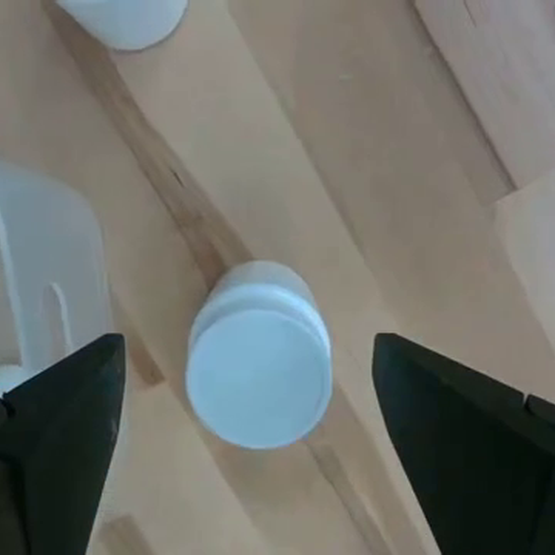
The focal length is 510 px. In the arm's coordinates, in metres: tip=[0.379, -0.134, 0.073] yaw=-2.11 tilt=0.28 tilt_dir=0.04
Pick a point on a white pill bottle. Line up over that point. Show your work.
White pill bottle: at (259, 370)
Going straight down, the gripper lands at: (265, 336)
Error right in the picture ~ -0.001 m
Error up in the picture ~ -0.010 m
Picture right, in the arm's axes = (cos(yaw), sin(yaw)) = (cos(-2.11), sin(-2.11)) = (-0.513, -0.858)
Picture up, in the arm's axes = (-sin(yaw), cos(yaw)) = (0.858, -0.513)
Move = error right * picture right + error up * picture up = -0.001 * (-0.513, -0.858) + (-0.010) * (0.858, -0.513) = (-0.008, 0.006) m
Goal = tip + move = (0.379, -0.134) + (-0.008, 0.006) = (0.371, -0.128) m
Length of the move = sqrt((-0.008)**2 + 0.006**2) = 0.010 m
Already lined up (within 0.02 m)? 0.010 < 0.02, so yes
